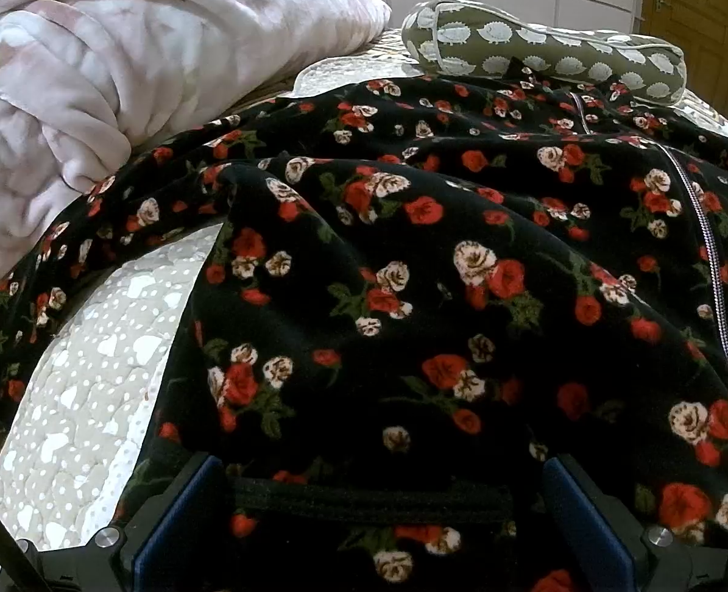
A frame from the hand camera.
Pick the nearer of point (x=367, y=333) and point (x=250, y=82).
Point (x=367, y=333) is closest.
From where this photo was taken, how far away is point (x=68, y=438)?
Around 12.1 centimeters.
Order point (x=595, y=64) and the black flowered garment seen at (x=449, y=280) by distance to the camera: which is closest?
the black flowered garment seen at (x=449, y=280)
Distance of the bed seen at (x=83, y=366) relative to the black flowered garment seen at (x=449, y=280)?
17.7 centimeters
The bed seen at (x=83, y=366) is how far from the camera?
It's roughly 14.8 centimeters from the lens.
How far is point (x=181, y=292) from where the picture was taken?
It's roughly 17.2 centimeters from the lens.
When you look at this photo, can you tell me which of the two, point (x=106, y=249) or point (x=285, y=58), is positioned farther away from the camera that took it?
It would be point (x=285, y=58).
